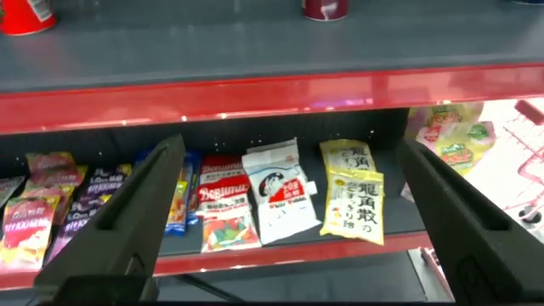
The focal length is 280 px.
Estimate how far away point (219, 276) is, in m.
0.934
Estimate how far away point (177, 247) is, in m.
0.592
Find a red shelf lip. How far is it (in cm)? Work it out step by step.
Position in the image: (63, 110)
Opposite edges: (270, 77), (273, 115)
Span in the image = sqrt((273 - 270)^2 + (115 - 77)^2) = 38 px
Physical span ≈ 3.9 cm
Depth = focal length * physical span / span in the image = 280 * 3.9 / 38 = 28.7 cm
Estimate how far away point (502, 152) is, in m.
0.660
